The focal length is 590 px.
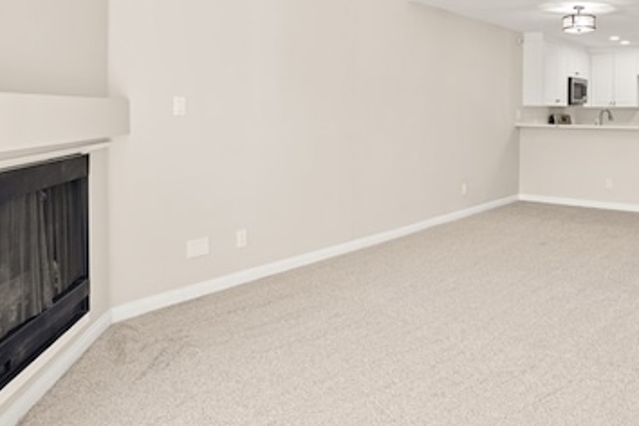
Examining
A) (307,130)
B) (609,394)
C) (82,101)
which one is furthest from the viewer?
(307,130)

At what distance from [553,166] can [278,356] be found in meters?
5.52

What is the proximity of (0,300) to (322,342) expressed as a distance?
1422mm

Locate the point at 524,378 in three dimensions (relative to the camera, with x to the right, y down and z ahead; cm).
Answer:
(91, 73, 260)

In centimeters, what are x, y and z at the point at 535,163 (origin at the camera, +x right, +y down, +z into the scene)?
(285, -64, 746)

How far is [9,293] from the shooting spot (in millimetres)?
2522

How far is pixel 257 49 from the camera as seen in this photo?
13.5 ft

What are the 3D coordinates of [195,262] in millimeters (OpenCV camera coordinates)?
(-759, 299, 4009)

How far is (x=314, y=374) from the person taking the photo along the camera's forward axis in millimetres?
2789

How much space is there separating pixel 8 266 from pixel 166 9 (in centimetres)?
178

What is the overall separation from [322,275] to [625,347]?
2183 mm

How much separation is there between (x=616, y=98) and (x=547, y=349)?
6.86 metres

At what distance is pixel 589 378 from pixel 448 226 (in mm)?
3534

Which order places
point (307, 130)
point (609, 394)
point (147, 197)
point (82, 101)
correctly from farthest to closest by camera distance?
point (307, 130)
point (147, 197)
point (82, 101)
point (609, 394)

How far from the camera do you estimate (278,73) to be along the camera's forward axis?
4.28 m

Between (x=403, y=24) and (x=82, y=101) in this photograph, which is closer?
(x=82, y=101)

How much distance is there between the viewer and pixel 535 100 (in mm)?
7352

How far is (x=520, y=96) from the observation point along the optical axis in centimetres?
737

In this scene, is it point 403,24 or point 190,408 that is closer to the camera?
point 190,408

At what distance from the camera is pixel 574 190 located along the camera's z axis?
7.19 m

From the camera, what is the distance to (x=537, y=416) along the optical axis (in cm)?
228

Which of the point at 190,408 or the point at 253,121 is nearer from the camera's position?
the point at 190,408

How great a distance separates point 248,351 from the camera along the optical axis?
10.2 feet
